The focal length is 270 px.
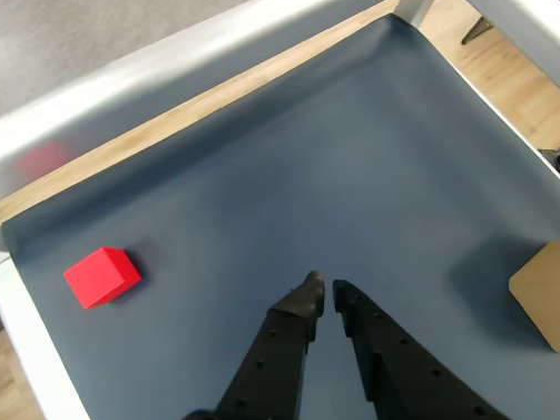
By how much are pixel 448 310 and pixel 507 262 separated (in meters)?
0.075

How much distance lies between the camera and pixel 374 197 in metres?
0.262

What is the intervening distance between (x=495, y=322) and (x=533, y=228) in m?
0.099

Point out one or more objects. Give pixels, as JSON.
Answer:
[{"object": "pale metal rail", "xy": [214, 35]}]

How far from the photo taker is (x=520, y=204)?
0.263 metres

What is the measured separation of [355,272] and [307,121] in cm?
15.5

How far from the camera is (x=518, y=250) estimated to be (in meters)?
0.254

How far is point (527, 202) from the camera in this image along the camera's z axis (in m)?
0.264

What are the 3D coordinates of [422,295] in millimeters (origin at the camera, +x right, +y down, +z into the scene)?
(126, 76, 243)

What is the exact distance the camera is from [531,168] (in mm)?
271

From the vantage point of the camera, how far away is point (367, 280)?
0.804 ft

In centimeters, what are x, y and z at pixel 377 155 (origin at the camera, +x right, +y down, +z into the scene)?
(9.8, -5.5, 27.1)

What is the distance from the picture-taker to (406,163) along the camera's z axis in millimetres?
270

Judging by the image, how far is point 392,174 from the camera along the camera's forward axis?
26.7 centimetres
